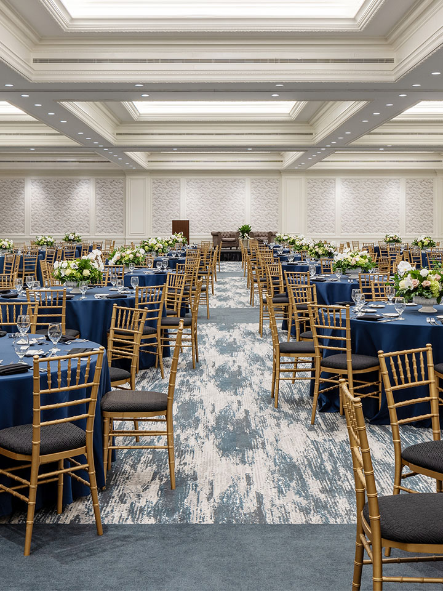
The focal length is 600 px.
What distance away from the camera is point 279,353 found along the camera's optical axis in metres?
5.19

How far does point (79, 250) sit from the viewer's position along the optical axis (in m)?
16.9

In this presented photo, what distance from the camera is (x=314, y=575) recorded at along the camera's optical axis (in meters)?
2.61

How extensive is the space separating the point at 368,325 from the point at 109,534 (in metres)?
2.83

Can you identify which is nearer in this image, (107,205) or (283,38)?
(283,38)

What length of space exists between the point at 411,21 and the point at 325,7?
111cm

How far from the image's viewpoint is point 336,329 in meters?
4.56

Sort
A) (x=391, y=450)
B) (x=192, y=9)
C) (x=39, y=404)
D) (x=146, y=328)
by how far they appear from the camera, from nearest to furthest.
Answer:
(x=39, y=404), (x=391, y=450), (x=146, y=328), (x=192, y=9)

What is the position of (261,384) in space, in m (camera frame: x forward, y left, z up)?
(5.89, -0.40, -0.88)

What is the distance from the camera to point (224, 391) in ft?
18.5

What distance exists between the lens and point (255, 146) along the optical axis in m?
15.8

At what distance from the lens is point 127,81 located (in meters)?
8.58

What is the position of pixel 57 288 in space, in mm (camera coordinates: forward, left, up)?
(7152, 1963, 85)

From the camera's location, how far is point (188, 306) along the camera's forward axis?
10.1 metres

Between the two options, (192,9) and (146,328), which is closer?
(146,328)

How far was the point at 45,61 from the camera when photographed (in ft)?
27.9

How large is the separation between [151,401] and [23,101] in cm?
815

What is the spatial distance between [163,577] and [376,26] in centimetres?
737

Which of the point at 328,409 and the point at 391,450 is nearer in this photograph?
the point at 391,450

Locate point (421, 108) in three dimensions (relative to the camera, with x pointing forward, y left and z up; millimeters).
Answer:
(14266, -4782, 4473)

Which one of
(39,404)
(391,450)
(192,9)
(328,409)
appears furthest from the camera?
(192,9)

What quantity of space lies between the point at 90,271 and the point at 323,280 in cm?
331

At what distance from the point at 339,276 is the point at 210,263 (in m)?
5.00
